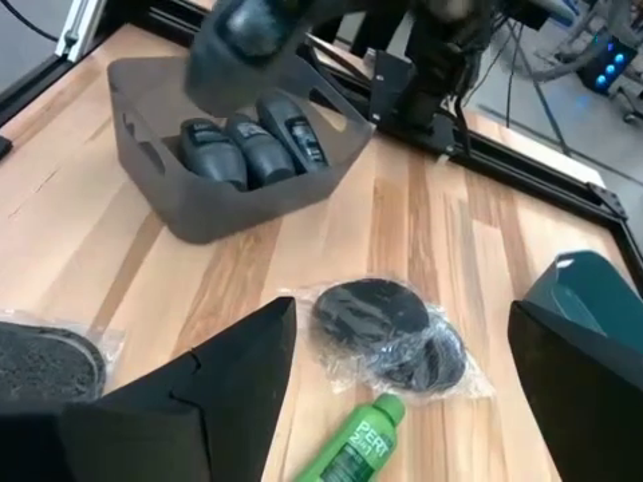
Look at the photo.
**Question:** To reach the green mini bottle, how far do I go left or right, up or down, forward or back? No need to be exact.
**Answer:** 2 cm left, 16 cm down and 11 cm forward in the hand's frame.

